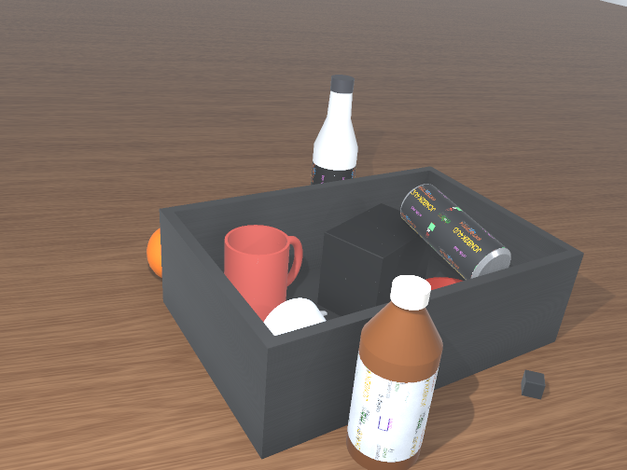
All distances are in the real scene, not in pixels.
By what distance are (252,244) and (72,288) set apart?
221mm

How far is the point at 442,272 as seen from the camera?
0.82 m

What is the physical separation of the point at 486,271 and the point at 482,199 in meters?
0.16

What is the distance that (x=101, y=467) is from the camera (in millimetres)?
512

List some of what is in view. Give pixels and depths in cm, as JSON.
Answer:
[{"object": "bottle", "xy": [395, 380], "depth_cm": 47.6}, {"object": "block", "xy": [533, 384], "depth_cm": 61.4}, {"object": "can", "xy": [452, 233], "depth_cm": 64.4}, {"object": "mug", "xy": [261, 270], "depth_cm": 64.2}]

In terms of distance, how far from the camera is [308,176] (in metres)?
1.09

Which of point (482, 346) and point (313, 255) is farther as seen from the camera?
point (313, 255)

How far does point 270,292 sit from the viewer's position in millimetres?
659

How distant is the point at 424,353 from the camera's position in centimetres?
47.2

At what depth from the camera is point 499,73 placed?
1.99 m

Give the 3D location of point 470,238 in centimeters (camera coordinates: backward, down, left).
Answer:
(-63.2, 0.3, -16.3)

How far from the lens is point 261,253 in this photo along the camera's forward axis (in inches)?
27.83

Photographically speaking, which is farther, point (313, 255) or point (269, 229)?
point (313, 255)

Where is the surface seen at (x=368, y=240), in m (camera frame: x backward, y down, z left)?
(-0.681, 0.006, -0.061)

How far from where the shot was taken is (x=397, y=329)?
18.55 inches

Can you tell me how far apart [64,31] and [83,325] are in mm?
1570

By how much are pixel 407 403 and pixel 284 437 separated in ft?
0.38

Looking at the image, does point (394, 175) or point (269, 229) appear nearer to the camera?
point (269, 229)
